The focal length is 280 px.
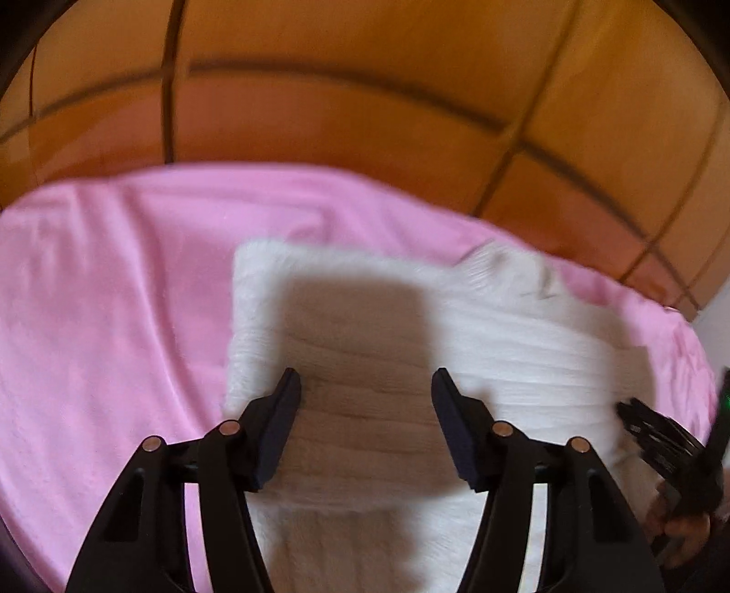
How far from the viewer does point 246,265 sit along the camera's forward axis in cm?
15.1

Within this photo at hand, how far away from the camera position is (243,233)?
214 millimetres

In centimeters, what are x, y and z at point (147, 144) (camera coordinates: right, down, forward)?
(-28.1, -21.2, 23.6)

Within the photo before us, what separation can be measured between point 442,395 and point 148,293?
19.4 cm

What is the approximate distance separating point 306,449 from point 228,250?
0.160m

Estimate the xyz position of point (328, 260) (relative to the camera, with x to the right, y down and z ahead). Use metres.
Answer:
(-0.021, -0.028, 0.166)

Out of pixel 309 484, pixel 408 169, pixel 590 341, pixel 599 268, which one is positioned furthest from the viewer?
pixel 599 268

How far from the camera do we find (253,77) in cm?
20.5

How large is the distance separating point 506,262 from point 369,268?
140 millimetres

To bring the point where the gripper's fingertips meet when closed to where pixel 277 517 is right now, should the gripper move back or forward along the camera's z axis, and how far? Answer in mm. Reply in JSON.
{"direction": "back", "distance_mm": 41}

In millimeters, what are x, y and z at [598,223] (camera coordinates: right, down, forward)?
(386, -139, 325)

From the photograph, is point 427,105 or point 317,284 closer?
point 317,284

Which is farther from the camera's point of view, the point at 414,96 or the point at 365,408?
the point at 414,96

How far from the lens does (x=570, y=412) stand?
0.169 meters

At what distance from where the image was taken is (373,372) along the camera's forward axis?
0.473ft

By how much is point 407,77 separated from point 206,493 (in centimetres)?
33.8

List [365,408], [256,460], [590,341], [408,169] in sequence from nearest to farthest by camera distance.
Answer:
[256,460] → [365,408] → [590,341] → [408,169]

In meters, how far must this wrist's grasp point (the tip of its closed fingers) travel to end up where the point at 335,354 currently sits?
0.021

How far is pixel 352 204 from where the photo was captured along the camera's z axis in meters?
0.272

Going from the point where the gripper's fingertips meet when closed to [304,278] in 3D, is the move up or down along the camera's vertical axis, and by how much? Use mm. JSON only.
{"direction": "up", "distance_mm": 51}

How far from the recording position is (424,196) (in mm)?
329

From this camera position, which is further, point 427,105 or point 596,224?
point 596,224

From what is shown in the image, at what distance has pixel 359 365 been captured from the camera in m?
0.144

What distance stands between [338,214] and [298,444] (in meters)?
0.211

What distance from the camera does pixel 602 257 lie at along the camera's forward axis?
14.75 inches

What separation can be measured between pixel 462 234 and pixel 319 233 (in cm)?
16.9

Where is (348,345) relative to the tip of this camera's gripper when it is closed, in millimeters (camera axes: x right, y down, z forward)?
(-8, -15, 17)
